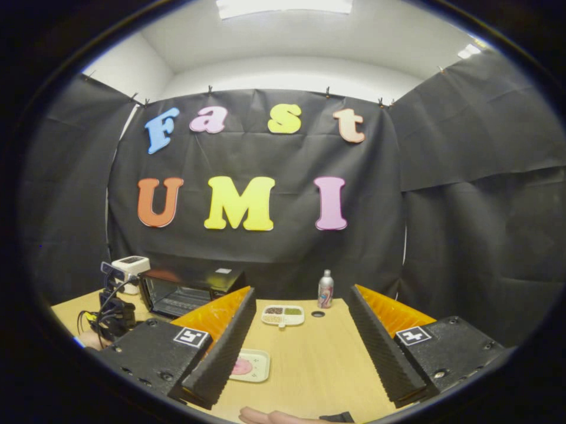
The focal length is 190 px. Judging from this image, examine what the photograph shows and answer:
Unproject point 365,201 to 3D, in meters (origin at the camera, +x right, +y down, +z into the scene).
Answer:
(0.439, -0.068, 0.952)

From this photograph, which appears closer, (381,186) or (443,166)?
(443,166)

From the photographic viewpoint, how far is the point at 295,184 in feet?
3.11

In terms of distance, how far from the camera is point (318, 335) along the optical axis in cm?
47.9

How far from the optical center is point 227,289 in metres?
0.47

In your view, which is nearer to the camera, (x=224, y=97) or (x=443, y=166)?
(x=443, y=166)

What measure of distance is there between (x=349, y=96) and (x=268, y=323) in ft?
5.04

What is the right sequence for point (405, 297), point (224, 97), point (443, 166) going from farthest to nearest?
point (224, 97) → point (405, 297) → point (443, 166)

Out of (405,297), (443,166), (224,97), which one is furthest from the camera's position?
(224,97)

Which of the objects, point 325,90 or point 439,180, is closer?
point 439,180

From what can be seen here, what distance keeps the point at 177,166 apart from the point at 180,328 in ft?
3.54

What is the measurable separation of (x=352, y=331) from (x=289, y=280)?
1.503 feet

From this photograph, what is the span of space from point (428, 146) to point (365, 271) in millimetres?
836

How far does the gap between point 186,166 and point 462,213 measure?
1370mm

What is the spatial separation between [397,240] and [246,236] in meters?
0.81

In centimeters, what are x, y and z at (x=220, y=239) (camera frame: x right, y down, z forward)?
(-31.5, 15.3, 90.5)

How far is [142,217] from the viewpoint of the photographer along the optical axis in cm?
86.5

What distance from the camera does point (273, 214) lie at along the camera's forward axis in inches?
36.59

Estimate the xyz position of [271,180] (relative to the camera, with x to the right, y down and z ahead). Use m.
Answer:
(-0.059, -0.180, 0.950)

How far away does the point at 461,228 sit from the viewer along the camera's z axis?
0.52 meters

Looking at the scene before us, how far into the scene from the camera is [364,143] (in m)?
0.98

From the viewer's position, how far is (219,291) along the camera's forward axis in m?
0.46

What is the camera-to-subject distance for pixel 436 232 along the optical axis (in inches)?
26.19
